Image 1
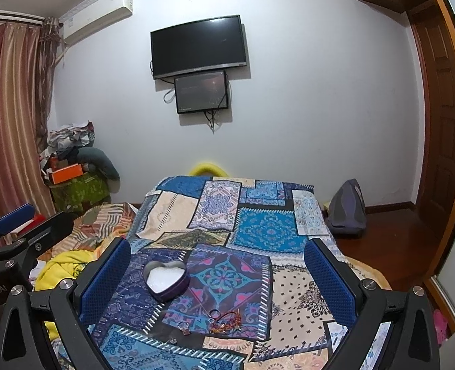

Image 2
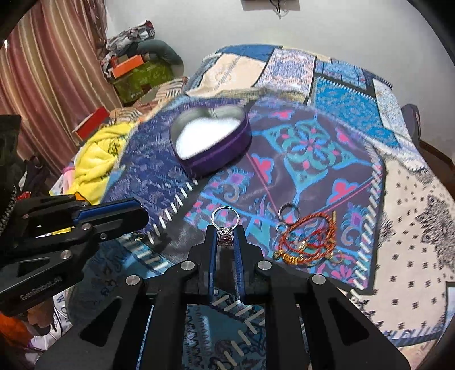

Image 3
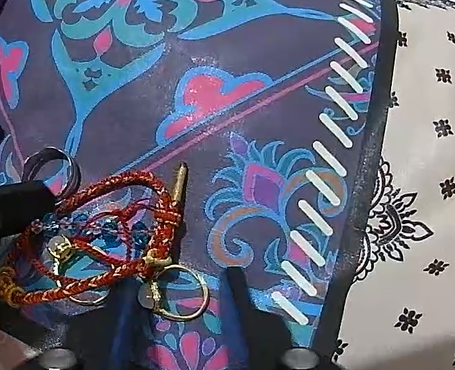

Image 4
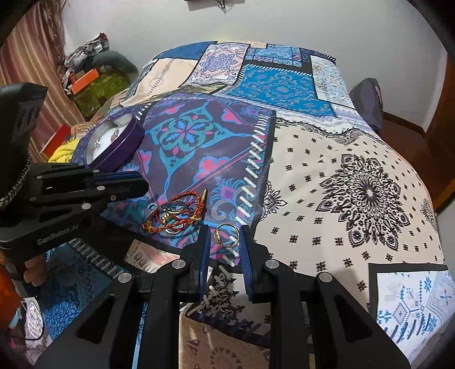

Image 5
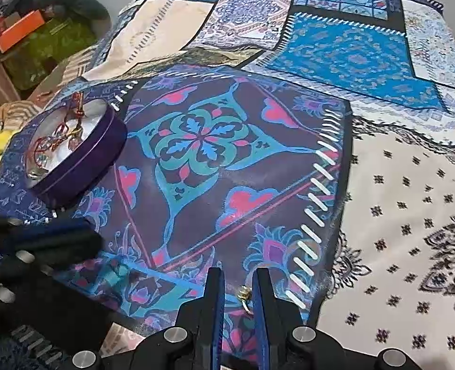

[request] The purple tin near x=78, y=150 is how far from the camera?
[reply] Roughly 0.21 metres.
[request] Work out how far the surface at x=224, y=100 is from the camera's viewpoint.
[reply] Roughly 0.24 metres.
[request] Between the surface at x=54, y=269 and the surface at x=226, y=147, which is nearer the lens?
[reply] The surface at x=54, y=269.
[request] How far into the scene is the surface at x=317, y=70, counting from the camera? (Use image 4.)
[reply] Roughly 0.42 metres.
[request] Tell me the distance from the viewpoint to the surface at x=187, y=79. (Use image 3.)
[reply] Roughly 0.14 metres.
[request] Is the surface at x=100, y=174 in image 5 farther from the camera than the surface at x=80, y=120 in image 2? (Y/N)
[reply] N.
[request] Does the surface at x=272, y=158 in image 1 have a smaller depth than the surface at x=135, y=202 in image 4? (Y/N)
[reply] N.
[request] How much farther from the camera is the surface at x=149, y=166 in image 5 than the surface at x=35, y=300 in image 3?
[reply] 0.10 metres.
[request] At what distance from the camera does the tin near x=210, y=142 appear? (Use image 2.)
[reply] Roughly 0.18 metres.
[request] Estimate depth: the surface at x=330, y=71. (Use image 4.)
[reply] Roughly 0.41 metres.
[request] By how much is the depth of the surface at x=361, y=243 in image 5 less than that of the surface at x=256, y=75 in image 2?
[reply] 0.32 metres.
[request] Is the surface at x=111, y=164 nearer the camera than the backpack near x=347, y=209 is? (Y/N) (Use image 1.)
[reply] N.
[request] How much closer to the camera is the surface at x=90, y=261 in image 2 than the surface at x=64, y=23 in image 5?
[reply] 1.16 metres.
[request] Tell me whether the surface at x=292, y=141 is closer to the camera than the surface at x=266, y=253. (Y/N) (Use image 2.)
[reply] N.
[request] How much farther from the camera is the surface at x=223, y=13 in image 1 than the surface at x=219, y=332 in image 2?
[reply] 1.12 metres.
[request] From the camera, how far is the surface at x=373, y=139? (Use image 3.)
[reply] Roughly 0.14 metres.
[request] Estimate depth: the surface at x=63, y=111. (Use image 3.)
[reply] Roughly 0.15 metres.
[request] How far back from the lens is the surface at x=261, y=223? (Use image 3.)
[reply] Roughly 0.13 metres.
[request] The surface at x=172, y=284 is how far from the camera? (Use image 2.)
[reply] Roughly 0.06 metres.
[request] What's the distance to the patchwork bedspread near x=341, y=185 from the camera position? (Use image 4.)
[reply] Roughly 0.13 metres.
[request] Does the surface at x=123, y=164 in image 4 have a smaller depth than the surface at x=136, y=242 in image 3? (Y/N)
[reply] N.
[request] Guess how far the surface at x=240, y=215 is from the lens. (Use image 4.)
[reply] Roughly 0.17 metres.
